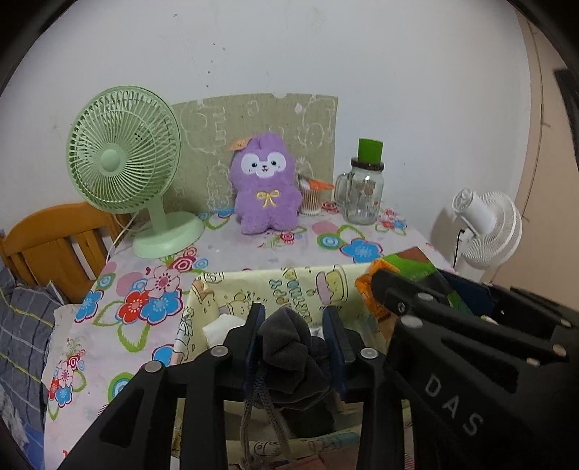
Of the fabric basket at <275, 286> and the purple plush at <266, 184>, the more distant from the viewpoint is the purple plush.
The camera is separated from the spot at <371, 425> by 1.7 inches.
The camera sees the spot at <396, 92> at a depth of 16.9 inches.
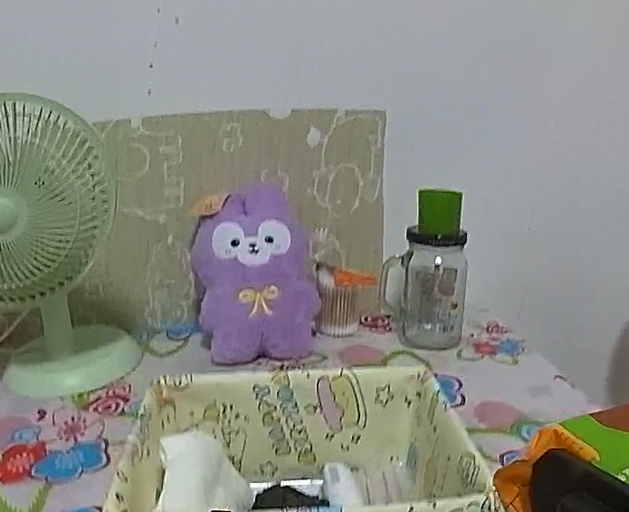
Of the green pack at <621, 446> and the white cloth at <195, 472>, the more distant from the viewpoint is the white cloth.
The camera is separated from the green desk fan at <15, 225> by 18.0 inches.
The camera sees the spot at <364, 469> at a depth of 15.2 inches.
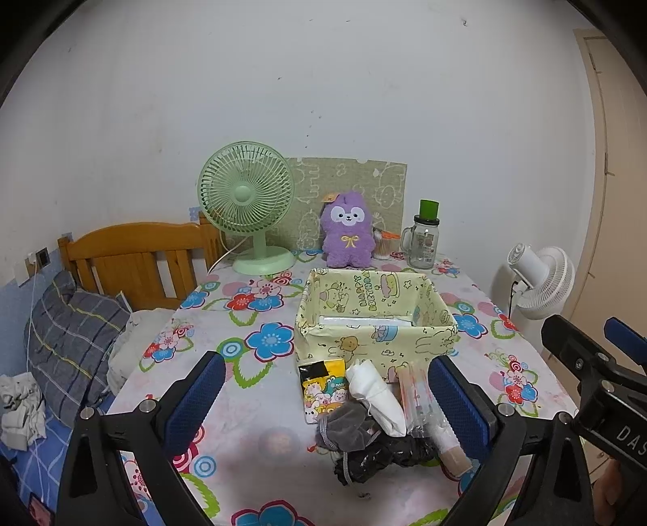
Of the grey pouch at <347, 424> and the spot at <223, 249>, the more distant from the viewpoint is the spot at <223, 249>.
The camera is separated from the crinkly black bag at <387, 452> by 7.4 inches.
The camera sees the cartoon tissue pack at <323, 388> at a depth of 10.1 inches.
